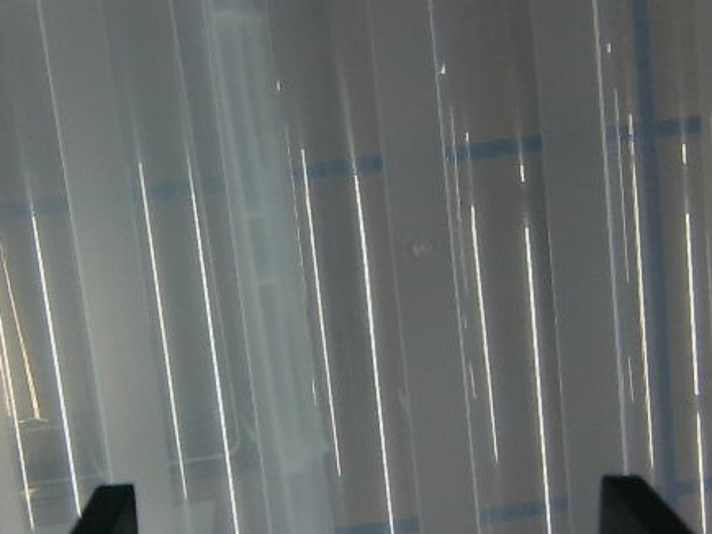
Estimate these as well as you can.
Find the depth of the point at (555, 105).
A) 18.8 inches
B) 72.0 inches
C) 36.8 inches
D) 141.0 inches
A
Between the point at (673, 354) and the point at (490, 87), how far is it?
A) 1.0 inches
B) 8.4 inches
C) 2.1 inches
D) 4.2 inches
B
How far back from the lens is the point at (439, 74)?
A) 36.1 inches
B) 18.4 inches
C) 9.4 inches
B
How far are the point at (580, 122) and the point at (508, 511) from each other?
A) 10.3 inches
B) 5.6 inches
A
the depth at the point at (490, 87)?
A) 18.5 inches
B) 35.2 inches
A
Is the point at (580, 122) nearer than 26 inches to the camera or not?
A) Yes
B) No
A
